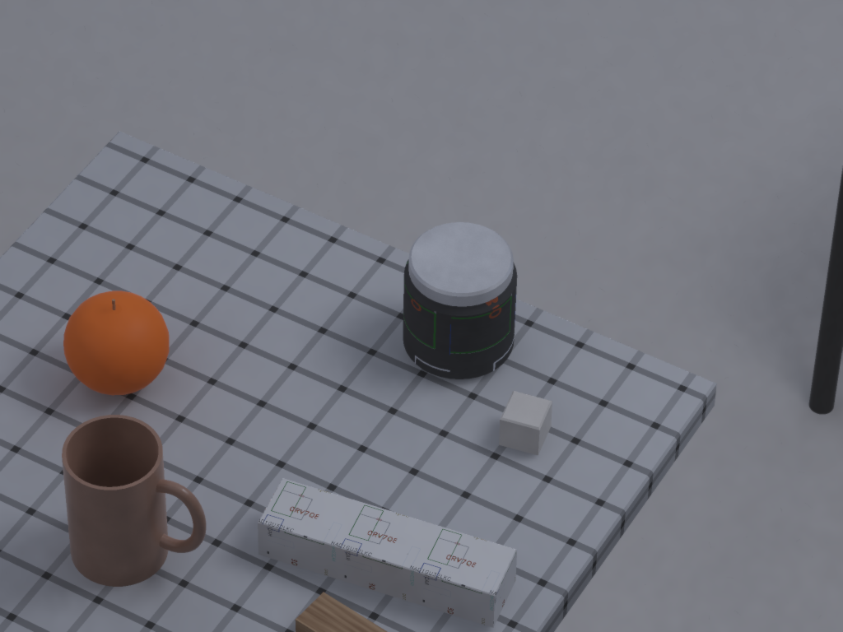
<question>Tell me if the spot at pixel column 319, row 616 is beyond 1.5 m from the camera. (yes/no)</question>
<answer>Yes.</answer>
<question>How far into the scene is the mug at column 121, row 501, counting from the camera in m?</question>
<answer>Roughly 2.53 m.</answer>
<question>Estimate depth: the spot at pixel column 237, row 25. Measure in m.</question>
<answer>Roughly 4.29 m.</answer>
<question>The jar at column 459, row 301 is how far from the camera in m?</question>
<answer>Roughly 2.69 m.</answer>
